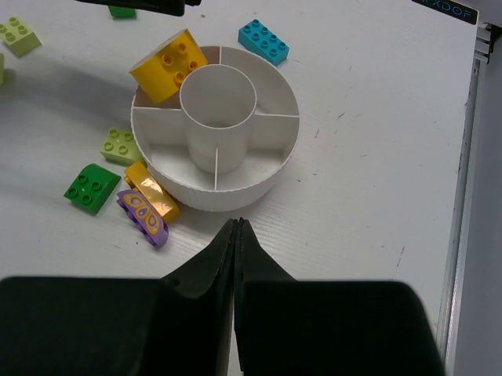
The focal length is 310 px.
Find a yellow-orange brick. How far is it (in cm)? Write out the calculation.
Pixel: (167, 66)
Opposite edges: (142, 89), (198, 47)
Apparent span = sqrt((198 - 142)**2 + (89 - 47)**2) = 70 px
Physical span ~ 5.8 cm
Distance = focal length * physical span / apparent span = 310 * 5.8 / 70 = 25.7 cm
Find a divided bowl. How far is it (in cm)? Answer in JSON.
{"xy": [212, 196], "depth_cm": 26.0}
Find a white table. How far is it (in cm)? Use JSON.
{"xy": [361, 196], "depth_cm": 36.3}
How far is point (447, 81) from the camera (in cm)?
43.6
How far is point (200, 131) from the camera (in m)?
0.25
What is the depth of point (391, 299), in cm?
3.3
